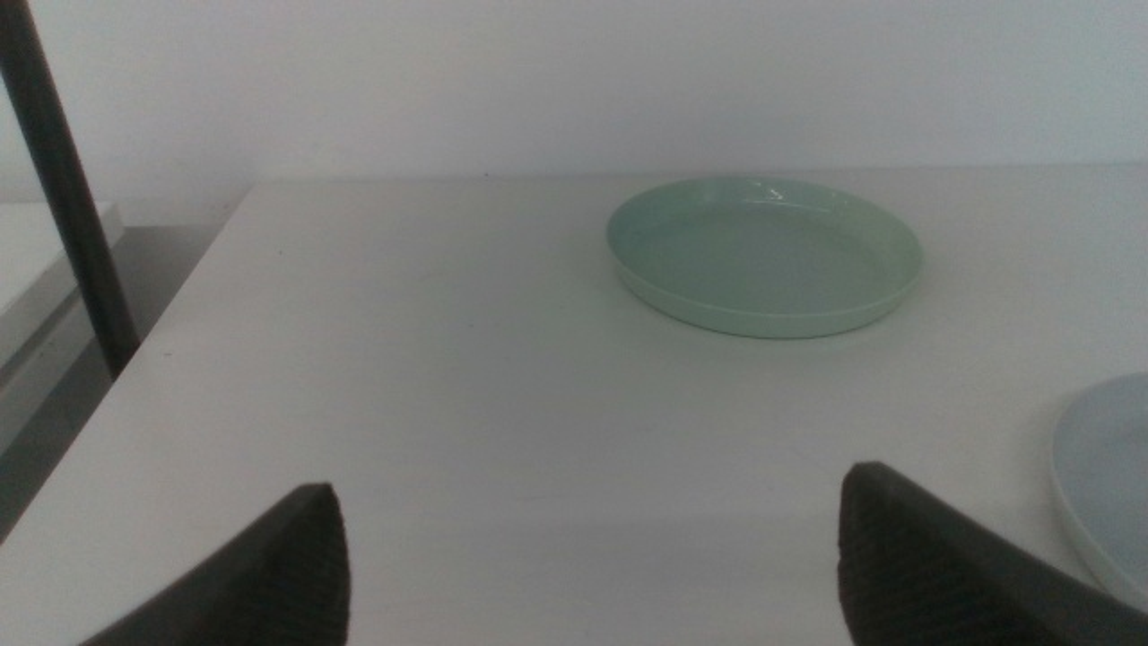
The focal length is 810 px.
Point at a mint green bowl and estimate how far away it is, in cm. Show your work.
Pixel: (763, 257)
Edges: (611, 249), (921, 266)
Span in pixels = √((921 − 611)² + (266 − 249)²) = 310 px
Real span ≈ 18.1 cm
Distance = focal length × real span ÷ span in pixels = 810 × 18.1 ÷ 310 = 47.3 cm
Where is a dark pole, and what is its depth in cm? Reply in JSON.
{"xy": [29, 83], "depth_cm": 35.5}
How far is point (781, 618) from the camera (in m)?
0.283
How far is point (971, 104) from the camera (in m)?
0.609
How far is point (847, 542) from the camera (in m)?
0.114
